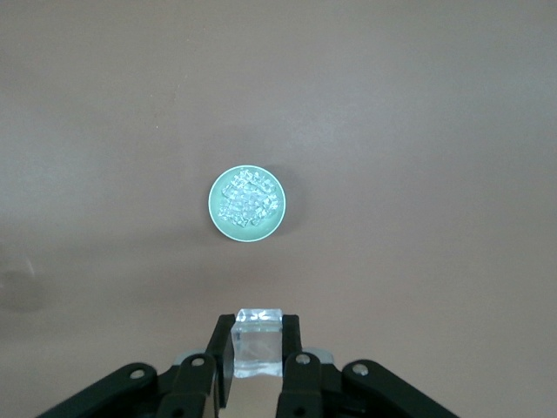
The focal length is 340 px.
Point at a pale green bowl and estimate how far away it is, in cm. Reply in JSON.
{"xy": [248, 234], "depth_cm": 61.0}
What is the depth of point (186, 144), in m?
0.619
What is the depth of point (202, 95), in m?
0.609
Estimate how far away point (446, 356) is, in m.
0.677
